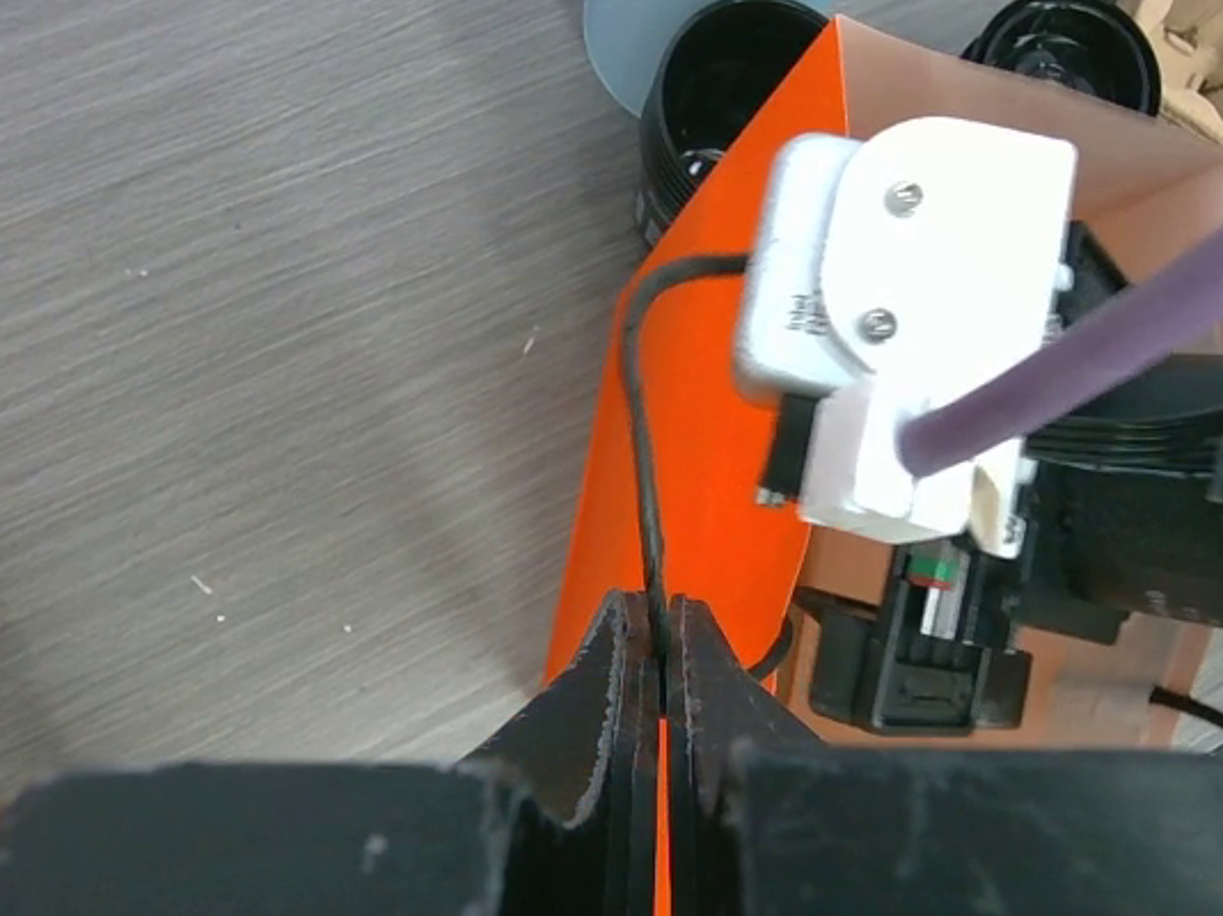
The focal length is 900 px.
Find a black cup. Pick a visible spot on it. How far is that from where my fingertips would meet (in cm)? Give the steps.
Where the fingertips would meet: pixel (657, 609), depth ≈ 14.9 cm
Black cup: pixel (1070, 37), depth ≈ 42.4 cm
Forward = object depth - fingertip depth = 42.4 - 14.9 = 27.5 cm
Right of the fingertips ≈ 19.0 cm
Down from the fingertips ≈ -23.8 cm
Distance = sqrt(forward^2 + right^2 + down^2) = sqrt(27.5^2 + 19.0^2 + (-23.8)^2) = 41.0 cm
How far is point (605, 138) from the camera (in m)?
0.46
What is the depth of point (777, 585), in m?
0.21
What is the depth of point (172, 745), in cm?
40.4
